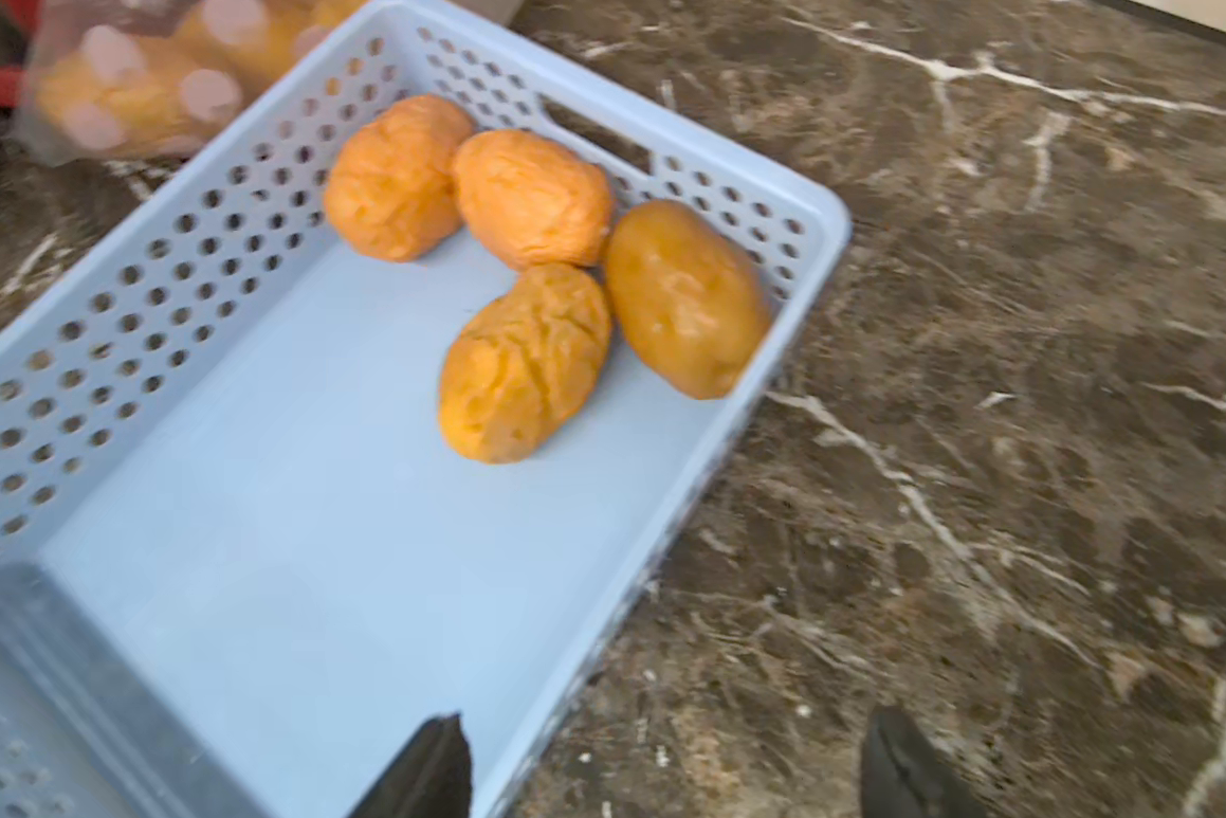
Judging from the image, the wrinkled orange potato @ (519, 373) is about 86 millimetres long.
The wrinkled orange potato @ (519, 373) appears at a camera distance of 288 millimetres.
The wrinkled orange potato @ (519, 373) is roughly 56 millimetres across.
